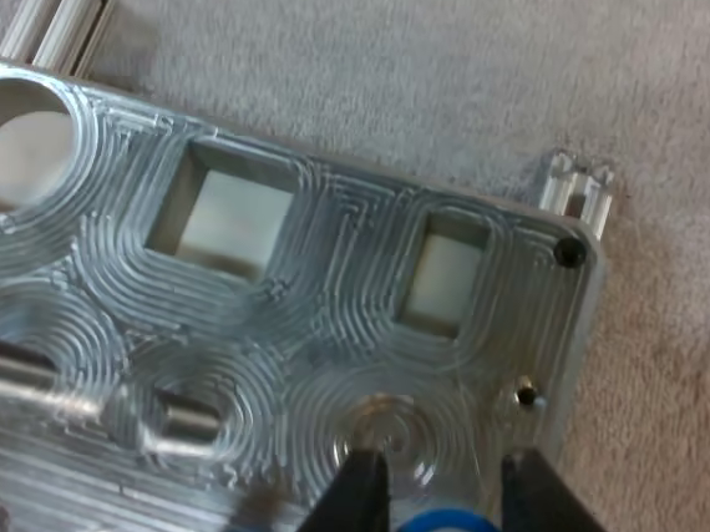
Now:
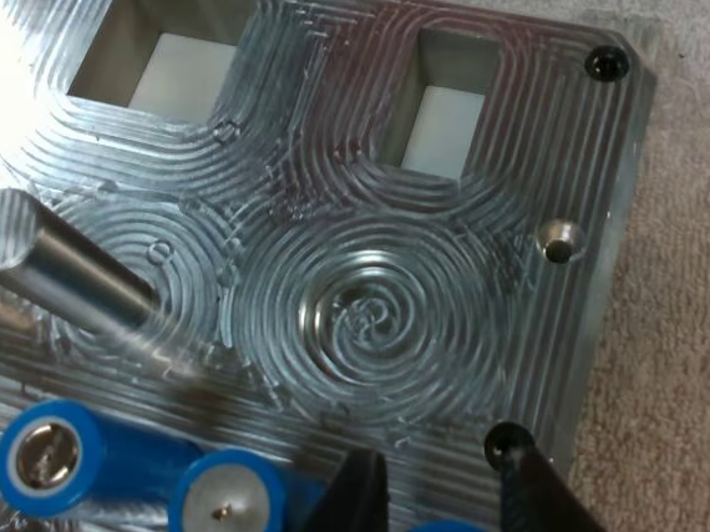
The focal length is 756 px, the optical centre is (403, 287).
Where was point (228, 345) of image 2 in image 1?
[282, 463]
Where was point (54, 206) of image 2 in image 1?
[139, 342]
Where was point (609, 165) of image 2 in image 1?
[567, 334]
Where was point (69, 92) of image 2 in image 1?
[145, 246]
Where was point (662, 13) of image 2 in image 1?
[615, 156]
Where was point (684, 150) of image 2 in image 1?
[624, 278]
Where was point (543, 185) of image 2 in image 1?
[518, 347]
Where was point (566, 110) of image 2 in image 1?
[537, 287]
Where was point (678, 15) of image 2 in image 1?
[628, 159]
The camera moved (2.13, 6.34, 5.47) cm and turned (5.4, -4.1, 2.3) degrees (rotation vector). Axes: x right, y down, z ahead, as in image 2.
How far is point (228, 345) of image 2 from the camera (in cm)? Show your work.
Match in image 1: (282, 463)
Lens distortion: small
With the camera's turn undone = (282, 463) rotated by (-5.4, 4.1, -2.3) degrees = (343, 542)
Disparity in y = 542 − 345 = 197 px
Pixels from centre = 542 − 287 = 255 px
Depth = (focal length × move down − pixels from centre × move ahead) / disparity = (756 × 6.34 − 255 × 5.47) / 197 = (4793.04 − 1394.85) / 197 = 3398.19 / 197 = 17.2 cm
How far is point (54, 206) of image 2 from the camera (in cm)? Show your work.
Match in image 1: (139, 342)
Lens distortion: small
With the camera's turn undone = (139, 342) rotated by (-5.4, 4.1, -2.3) degrees = (199, 422)
Disparity in y = 422 − 206 = 216 px
Pixels from centre = 422 − 287 = 135 px
Depth = (focal length × move down − pixels from centre × move ahead) / disparity = (756 × 6.34 − 135 × 5.47) / 216 = (4793.04 − 738.45) / 216 = 4054.59 / 216 = 18.8 cm
